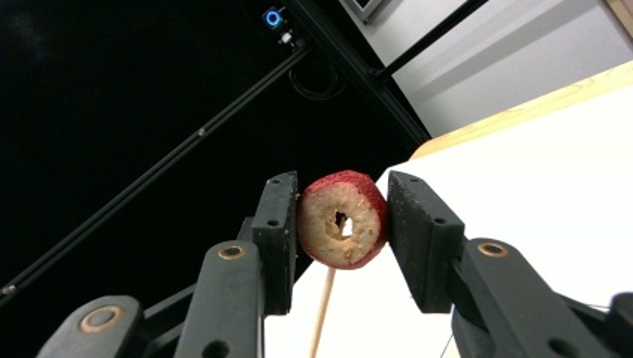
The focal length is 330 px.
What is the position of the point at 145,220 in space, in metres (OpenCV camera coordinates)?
(-0.648, 0.154, 1.234)

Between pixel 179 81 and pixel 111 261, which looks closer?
pixel 111 261

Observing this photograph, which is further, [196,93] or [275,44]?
[275,44]

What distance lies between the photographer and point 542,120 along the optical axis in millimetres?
350

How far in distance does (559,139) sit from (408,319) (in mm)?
219

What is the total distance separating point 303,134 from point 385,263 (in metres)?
1.301

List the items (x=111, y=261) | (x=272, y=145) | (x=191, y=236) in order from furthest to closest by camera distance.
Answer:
1. (x=272, y=145)
2. (x=191, y=236)
3. (x=111, y=261)

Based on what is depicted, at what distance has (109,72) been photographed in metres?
1.234

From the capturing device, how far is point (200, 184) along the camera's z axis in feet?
4.421

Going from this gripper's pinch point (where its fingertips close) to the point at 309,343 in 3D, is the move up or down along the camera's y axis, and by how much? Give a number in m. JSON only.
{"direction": "down", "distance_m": 0.163}

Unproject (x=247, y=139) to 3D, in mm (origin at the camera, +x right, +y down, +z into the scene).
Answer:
(-307, -183, 1468)

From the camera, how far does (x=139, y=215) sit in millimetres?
1225

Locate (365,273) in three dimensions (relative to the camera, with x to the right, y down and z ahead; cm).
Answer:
(5.8, 10.9, 37.5)

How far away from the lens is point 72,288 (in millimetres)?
1106

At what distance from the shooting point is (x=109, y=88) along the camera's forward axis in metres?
1.226

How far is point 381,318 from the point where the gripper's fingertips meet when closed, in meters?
0.217

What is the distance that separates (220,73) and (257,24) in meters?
0.337

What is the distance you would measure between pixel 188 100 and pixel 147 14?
38.9cm

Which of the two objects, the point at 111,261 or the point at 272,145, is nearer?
the point at 111,261

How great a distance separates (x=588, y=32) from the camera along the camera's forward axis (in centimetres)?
127.7

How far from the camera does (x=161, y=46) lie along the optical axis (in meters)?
1.334

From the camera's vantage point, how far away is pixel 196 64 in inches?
54.77

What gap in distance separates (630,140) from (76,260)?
4.632 feet

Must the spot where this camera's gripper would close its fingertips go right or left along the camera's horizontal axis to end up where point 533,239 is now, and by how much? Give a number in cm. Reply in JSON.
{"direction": "right", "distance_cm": 14.9}

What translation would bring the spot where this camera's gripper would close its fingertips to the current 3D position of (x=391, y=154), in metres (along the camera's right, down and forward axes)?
(0.424, -0.151, 1.715)

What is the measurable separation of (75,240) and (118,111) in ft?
1.623

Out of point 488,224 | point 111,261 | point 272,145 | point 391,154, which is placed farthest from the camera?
point 391,154
